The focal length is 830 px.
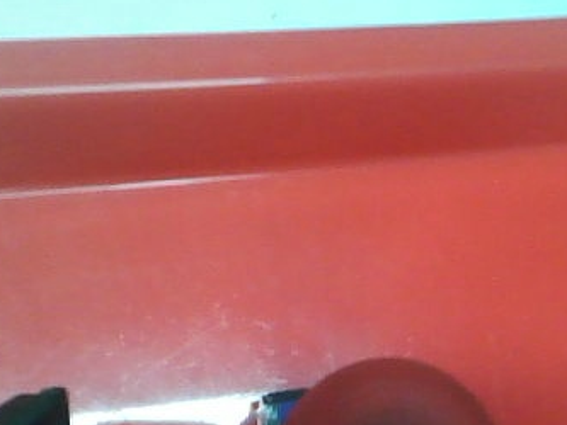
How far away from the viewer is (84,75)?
187mm

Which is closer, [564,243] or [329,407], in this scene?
[329,407]

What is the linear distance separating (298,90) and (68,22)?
0.221ft

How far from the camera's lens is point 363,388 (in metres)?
0.134

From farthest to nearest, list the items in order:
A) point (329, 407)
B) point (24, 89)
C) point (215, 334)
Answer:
point (215, 334) > point (24, 89) > point (329, 407)

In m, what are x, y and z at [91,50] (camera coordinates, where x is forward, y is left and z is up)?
(0.189, 0.042, 0.035)

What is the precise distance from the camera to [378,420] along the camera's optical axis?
130 mm

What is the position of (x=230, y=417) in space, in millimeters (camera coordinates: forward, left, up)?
(203, 13, -50)

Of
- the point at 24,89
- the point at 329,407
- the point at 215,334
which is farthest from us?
the point at 215,334

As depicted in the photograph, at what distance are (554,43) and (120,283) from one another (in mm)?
122

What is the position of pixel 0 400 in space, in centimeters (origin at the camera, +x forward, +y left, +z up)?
(19.7, 6.4, -4.3)

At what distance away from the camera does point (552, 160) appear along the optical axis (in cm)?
22.9

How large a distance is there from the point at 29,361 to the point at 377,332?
8.4cm

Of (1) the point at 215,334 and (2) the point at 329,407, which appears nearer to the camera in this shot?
(2) the point at 329,407

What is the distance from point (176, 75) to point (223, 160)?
2.9cm

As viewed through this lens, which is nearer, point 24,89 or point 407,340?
point 24,89

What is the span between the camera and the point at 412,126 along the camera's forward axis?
0.694 ft

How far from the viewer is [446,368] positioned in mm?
213

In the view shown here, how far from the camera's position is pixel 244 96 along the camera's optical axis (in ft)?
0.636

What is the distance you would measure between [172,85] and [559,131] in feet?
0.344

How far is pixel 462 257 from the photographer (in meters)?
0.220

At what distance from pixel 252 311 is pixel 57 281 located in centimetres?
4.7

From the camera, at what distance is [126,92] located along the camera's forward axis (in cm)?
18.9
